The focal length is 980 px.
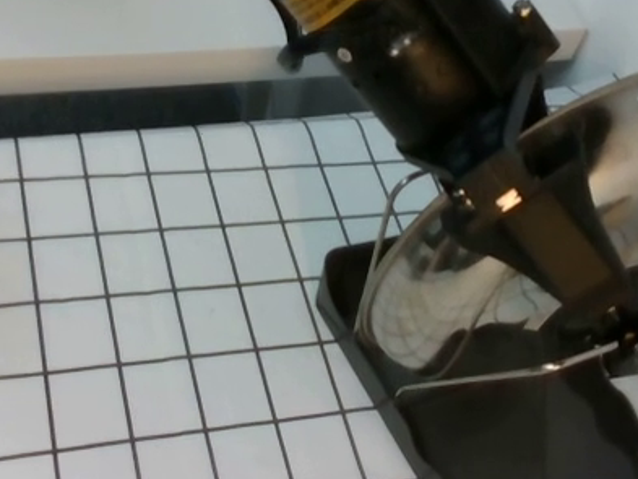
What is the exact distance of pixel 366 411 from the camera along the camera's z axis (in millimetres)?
571

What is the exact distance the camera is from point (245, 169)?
680 millimetres

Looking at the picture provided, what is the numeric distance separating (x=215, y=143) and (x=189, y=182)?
4.3cm

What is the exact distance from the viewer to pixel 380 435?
56.2 cm

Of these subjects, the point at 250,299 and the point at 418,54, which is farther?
the point at 250,299

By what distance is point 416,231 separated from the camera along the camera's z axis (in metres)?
0.444

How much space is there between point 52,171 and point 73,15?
4.79 inches

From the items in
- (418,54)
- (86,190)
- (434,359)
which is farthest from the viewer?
(86,190)

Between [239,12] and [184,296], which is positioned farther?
[239,12]

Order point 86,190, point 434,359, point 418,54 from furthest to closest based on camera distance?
1. point 86,190
2. point 434,359
3. point 418,54

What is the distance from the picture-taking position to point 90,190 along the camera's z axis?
2.108 ft

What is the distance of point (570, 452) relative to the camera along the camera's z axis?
56.4 centimetres

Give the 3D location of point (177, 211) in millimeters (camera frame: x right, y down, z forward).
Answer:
(-93, -18, 644)

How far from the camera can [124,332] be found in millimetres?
575

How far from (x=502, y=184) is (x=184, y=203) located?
327mm

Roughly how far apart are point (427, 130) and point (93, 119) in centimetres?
38.9

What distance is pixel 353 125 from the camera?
72.7 cm

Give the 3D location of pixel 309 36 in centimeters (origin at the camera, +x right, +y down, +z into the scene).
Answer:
(-0.4, -7.4, 36.6)

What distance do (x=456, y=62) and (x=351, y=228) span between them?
0.304 m

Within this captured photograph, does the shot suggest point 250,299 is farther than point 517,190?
Yes

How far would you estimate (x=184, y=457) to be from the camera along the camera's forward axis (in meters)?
0.530

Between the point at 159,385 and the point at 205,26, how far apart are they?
285 mm

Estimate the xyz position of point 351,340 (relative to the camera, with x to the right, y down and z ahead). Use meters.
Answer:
(0.019, 0.060, 0.581)
